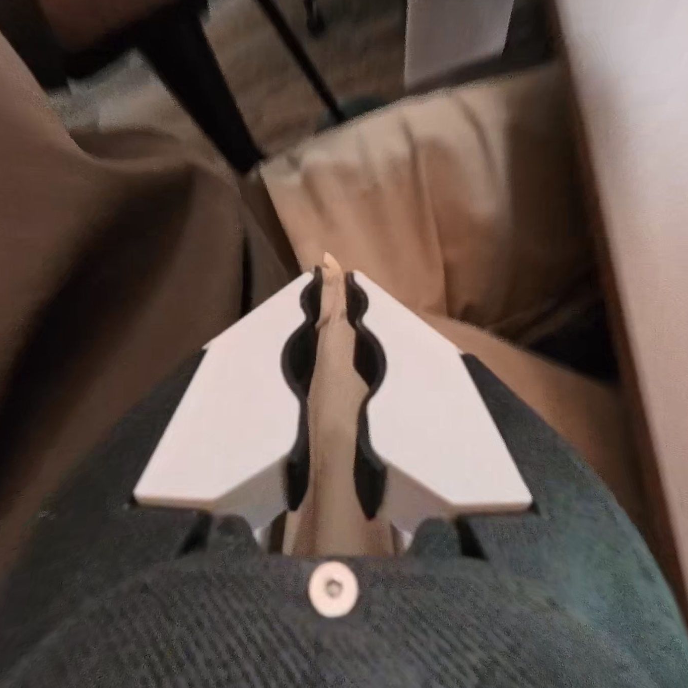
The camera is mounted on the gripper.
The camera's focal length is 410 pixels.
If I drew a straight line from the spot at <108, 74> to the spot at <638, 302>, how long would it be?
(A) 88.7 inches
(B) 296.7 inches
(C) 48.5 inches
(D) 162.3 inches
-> (A)
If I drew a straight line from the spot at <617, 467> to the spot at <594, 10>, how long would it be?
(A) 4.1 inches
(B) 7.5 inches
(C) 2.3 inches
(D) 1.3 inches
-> (B)
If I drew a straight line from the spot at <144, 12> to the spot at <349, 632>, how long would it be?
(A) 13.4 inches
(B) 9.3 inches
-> (A)
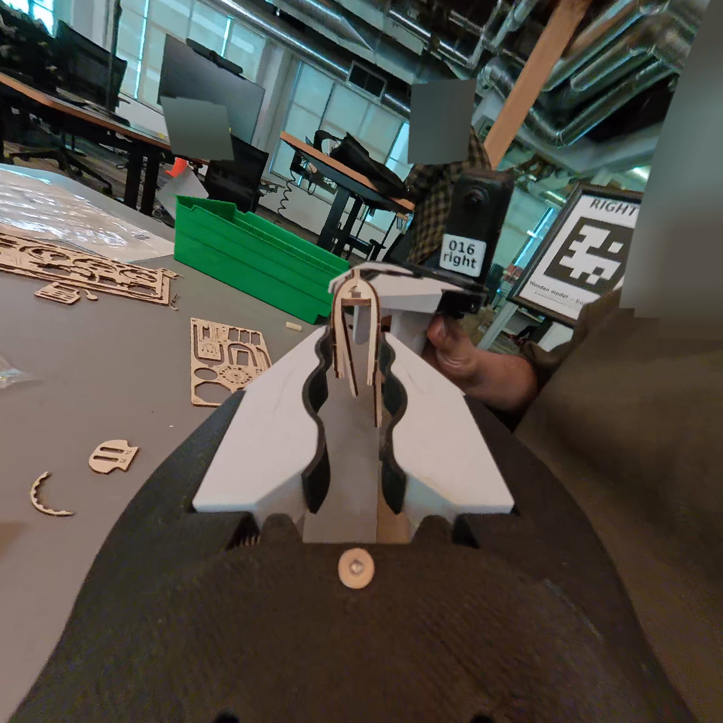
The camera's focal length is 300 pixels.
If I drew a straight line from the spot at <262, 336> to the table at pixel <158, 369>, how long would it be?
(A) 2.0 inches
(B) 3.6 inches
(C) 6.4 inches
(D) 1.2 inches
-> (C)
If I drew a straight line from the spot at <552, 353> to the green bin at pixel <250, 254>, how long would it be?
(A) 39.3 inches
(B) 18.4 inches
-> (B)
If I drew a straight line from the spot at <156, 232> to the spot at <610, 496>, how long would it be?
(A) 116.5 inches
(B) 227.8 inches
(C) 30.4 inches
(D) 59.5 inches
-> (C)
